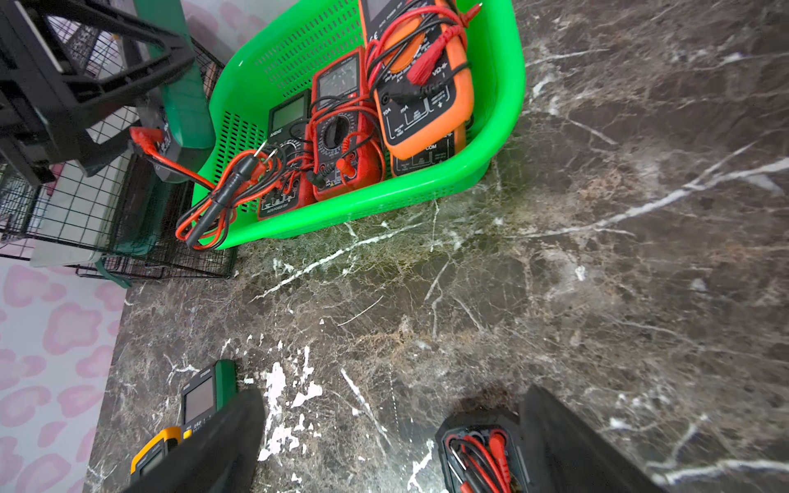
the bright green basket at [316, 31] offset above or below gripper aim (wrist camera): up 15.8 centimeters
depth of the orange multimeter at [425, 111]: 20.4 centimeters
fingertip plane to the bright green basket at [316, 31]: 35.6 centimeters
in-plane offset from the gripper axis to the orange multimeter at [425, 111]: right 2.4 centimeters, then up 8.0 centimeters
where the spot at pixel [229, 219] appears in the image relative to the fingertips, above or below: above
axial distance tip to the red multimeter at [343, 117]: 27.4 centimeters
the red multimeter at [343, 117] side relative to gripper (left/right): left
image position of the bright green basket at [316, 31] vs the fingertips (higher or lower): higher
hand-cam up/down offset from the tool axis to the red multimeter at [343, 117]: up 7.1 centimeters
